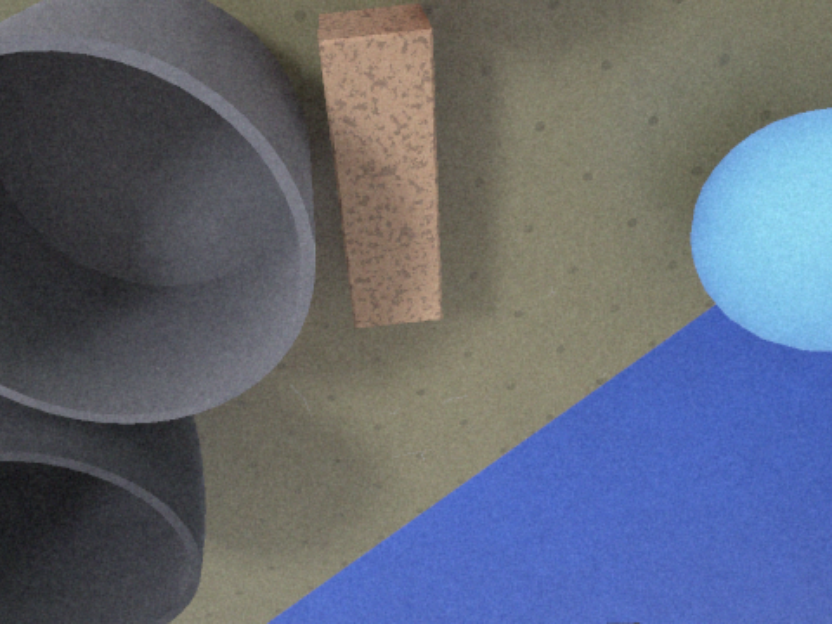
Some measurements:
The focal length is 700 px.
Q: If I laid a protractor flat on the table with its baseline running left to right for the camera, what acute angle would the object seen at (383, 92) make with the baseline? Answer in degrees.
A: 87°
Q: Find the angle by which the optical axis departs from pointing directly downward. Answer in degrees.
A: 36°
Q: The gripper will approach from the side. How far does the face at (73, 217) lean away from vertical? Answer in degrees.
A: 90°
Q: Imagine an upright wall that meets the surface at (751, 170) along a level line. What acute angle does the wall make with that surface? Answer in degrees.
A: 1°
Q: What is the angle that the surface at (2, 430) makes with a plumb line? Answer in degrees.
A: 3°
